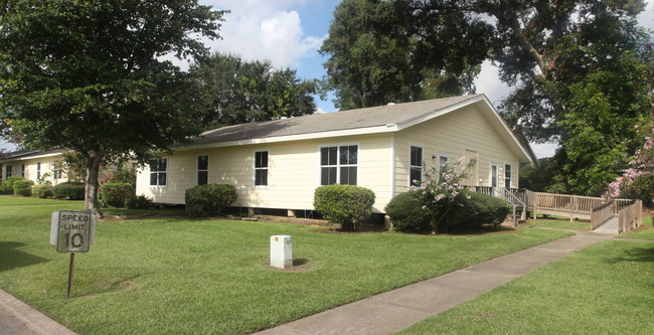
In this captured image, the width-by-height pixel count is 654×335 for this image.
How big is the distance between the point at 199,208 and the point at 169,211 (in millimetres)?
3783

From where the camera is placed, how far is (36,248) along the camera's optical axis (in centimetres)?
877

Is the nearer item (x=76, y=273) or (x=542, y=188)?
(x=76, y=273)

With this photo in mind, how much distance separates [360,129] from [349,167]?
1.53m

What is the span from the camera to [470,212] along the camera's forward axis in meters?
13.3

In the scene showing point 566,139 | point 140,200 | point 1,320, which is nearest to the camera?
point 1,320

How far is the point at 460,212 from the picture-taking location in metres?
13.0

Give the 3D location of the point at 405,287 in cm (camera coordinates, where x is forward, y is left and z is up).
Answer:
(645, -120, -182)

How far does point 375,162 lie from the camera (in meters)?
13.5

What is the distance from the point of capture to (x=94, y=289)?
5.84 metres

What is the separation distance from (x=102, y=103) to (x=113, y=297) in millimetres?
9349

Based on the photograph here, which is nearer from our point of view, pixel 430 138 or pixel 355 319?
pixel 355 319

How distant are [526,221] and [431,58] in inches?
622

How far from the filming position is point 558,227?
16.9 meters

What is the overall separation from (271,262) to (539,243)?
8.05m

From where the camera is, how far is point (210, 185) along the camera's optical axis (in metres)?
16.6

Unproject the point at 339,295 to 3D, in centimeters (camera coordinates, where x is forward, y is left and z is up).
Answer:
(576, -17, -173)

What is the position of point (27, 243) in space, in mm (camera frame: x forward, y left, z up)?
(9312, 6566, -1677)

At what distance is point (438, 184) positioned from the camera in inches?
473

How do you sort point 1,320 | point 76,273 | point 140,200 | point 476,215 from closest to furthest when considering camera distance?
point 1,320 < point 76,273 < point 476,215 < point 140,200

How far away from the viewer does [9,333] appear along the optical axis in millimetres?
4367

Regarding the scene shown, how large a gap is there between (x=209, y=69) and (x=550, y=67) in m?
26.7

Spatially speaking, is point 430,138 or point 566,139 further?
point 566,139
